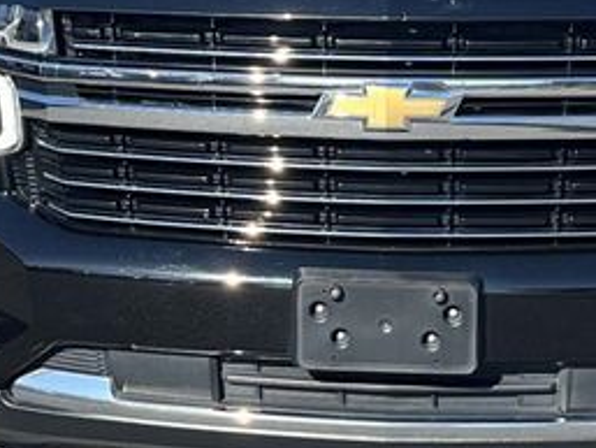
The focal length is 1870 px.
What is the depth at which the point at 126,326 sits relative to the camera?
11.5 feet

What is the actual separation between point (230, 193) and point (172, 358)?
33cm

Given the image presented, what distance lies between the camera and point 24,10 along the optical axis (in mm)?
3586

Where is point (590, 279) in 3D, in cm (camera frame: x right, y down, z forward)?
(53, 10, 339)

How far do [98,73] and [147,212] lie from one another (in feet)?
0.92

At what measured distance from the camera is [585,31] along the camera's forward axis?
3.41 m

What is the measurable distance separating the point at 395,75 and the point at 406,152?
143mm

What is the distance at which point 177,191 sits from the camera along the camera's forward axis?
139 inches

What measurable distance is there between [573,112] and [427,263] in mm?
386

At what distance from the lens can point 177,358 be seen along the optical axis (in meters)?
3.52

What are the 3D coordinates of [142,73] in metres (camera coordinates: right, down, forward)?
(-0.29, -0.28, 3.49)

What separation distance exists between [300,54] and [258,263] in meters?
0.39

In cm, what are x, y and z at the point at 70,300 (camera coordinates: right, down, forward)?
(-43, 14, 352)

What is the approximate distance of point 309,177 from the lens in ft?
11.4

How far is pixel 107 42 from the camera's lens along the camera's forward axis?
3520 mm

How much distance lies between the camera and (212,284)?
11.3 ft

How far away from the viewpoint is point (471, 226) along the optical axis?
346cm

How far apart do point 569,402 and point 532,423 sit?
80 millimetres
